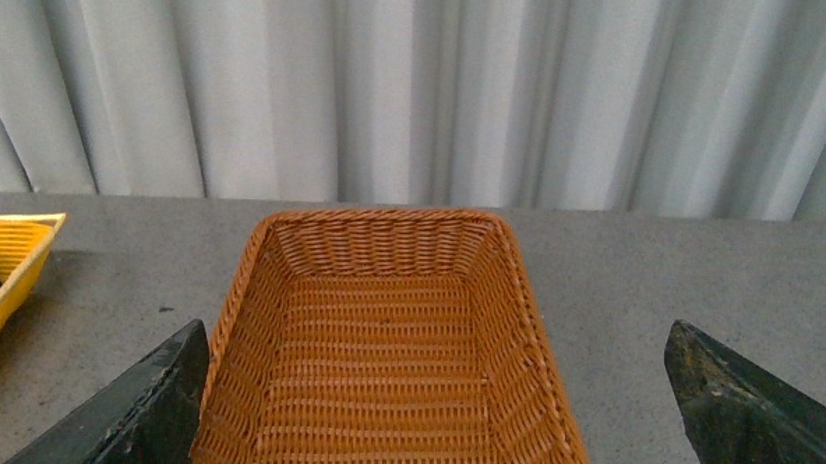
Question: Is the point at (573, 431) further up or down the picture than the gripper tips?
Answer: down

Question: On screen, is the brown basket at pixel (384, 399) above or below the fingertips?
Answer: below

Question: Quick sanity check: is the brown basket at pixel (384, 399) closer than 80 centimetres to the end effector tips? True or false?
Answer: true

